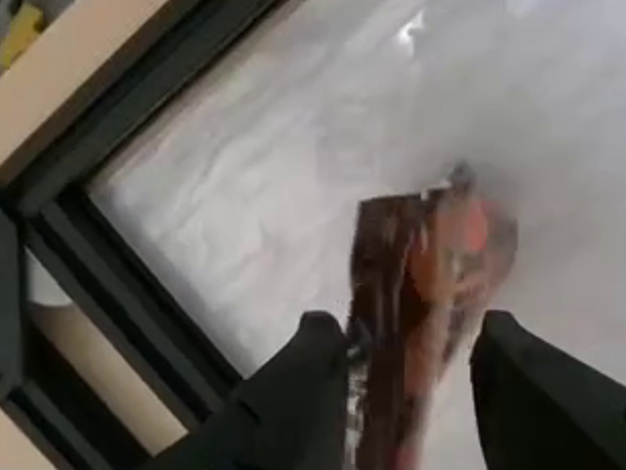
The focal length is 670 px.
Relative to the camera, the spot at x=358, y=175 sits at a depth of 8.6 inches.
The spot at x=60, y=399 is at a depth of 9.9 inches.
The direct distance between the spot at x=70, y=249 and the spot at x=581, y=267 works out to 6.8 inches.
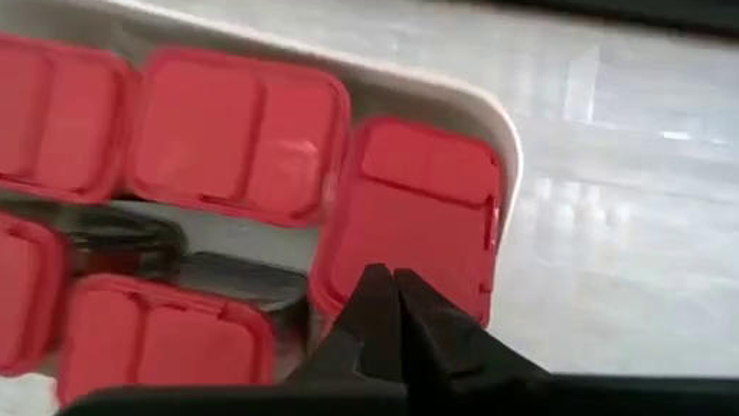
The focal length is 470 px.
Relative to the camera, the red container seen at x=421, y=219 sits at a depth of 5.3 inches.
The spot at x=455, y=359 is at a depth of 2.6 inches.
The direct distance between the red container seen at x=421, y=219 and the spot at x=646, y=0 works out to 6.6 inches.
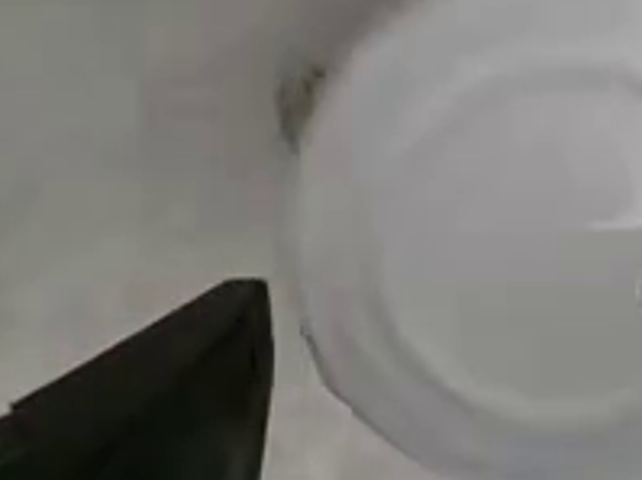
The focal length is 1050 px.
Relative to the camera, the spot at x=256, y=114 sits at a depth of 7.6 inches.
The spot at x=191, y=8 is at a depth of 7.5 inches.
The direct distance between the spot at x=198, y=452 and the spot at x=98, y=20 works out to 4.8 inches.
